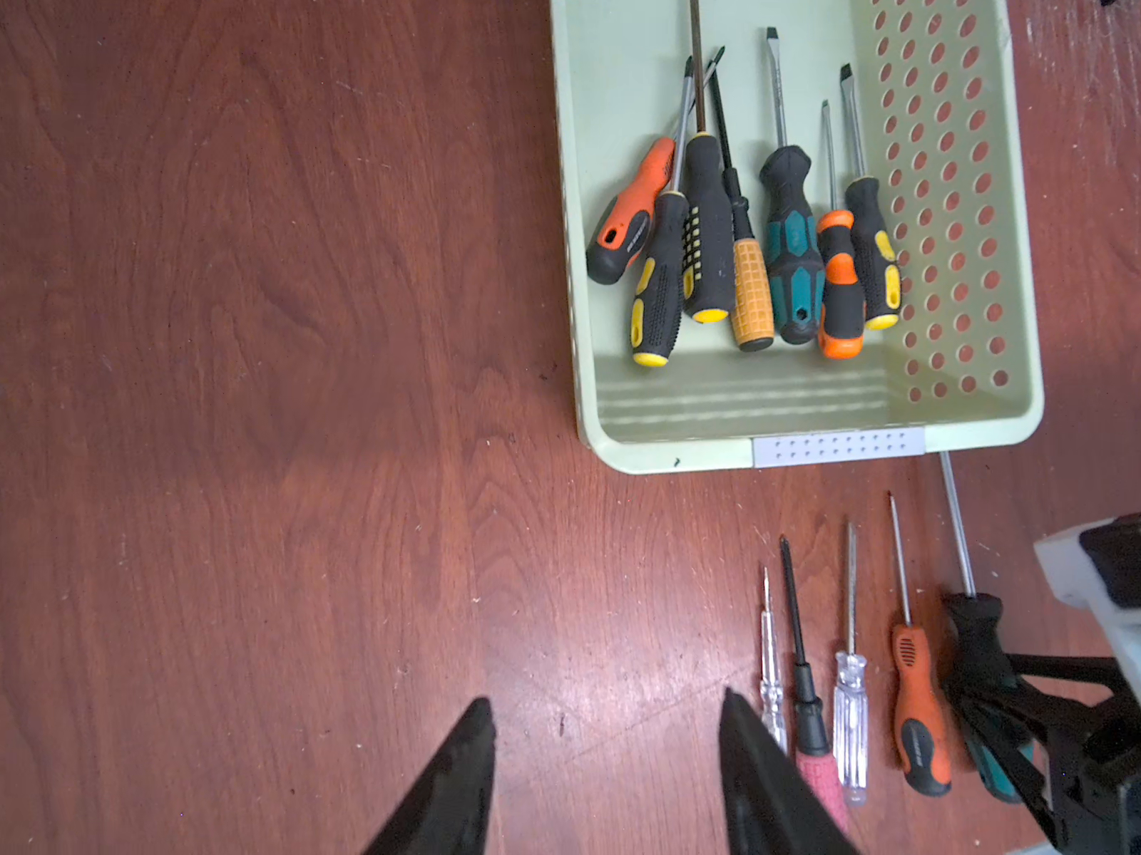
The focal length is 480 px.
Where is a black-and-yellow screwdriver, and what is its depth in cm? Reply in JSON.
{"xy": [876, 259], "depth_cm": 27.5}
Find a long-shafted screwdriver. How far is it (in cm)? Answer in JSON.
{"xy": [843, 301], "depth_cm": 26.6}
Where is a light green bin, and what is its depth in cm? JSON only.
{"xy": [943, 387], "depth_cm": 26.1}
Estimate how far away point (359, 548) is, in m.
0.235
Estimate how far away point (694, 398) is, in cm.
27.2
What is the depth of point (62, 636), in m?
0.210
